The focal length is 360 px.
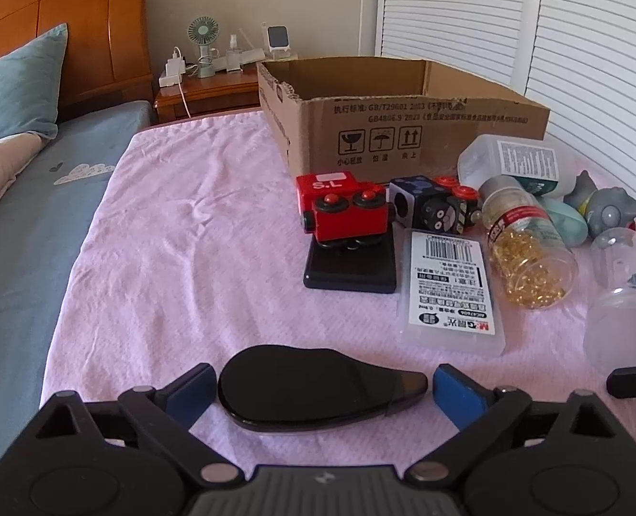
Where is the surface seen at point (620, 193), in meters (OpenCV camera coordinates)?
(0.236, -0.056, 0.202)

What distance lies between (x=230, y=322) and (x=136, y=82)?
3.428ft

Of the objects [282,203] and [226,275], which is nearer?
[226,275]

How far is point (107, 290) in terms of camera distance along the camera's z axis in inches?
7.69

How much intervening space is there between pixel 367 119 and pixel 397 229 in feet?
0.267

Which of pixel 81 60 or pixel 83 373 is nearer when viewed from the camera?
pixel 83 373

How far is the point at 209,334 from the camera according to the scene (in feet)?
0.563

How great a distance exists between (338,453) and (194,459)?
0.263 feet

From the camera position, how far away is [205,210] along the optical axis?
259 mm

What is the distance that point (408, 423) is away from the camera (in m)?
0.132

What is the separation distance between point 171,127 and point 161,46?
87.7cm

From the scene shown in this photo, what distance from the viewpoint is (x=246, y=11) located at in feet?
3.403

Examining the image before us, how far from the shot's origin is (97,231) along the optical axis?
243 millimetres

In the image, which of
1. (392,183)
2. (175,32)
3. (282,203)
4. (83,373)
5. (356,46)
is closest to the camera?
(83,373)

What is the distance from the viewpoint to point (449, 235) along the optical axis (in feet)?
0.719

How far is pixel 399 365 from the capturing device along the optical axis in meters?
0.157

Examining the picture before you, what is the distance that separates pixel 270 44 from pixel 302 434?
1.127 m

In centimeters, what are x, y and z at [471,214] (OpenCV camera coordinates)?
(9.9, -3.0, 21.5)

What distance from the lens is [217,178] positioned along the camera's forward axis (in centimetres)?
29.7

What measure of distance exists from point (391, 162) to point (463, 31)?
81.6 cm

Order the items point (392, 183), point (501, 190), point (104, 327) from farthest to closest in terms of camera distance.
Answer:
1. point (392, 183)
2. point (501, 190)
3. point (104, 327)

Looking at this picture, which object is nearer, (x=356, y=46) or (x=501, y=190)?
(x=501, y=190)

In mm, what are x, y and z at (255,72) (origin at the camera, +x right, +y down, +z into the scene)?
(-189, -568, 973)
